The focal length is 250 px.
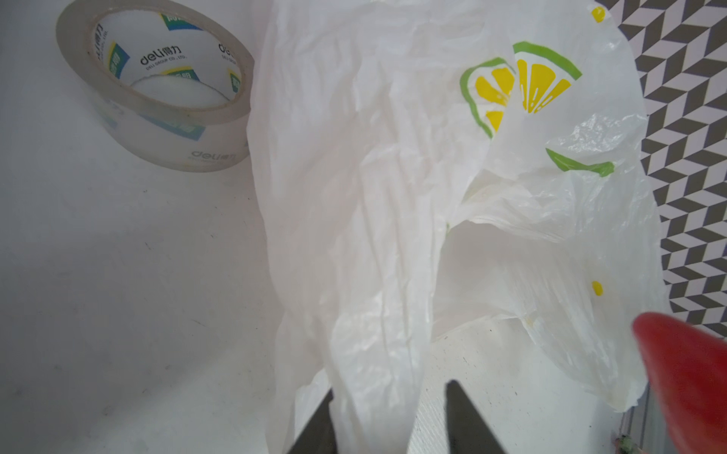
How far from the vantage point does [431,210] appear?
80mm

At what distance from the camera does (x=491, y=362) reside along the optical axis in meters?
0.289

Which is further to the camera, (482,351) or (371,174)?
(482,351)

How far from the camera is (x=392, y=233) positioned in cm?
7.6

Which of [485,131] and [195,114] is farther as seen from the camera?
[195,114]

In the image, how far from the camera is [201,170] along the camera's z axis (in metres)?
0.197

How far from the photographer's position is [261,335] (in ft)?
0.605

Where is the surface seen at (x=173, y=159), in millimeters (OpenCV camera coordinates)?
(-154, -57, 182)

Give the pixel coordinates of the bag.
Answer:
(374,354)

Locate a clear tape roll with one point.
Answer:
(157,90)

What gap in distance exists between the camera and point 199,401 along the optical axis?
156mm

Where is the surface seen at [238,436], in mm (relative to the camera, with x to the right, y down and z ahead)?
(-95, 114, 160)

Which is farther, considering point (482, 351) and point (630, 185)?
point (482, 351)

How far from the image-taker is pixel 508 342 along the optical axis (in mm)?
314

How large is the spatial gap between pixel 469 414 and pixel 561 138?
17.4cm

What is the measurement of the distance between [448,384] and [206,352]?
0.159 metres

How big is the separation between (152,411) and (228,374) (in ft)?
0.126

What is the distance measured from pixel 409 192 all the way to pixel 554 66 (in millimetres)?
159

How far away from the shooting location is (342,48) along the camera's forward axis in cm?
9.0
